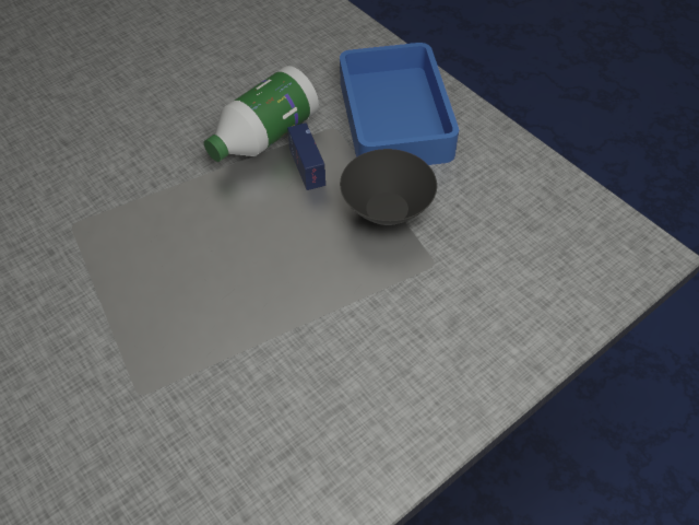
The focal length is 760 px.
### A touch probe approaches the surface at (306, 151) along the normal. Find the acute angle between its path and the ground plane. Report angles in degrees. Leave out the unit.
89

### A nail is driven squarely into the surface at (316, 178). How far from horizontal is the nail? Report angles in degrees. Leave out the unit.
0

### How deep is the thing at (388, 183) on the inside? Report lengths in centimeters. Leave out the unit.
4.2

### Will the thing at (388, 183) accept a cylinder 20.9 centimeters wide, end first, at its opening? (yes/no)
No.

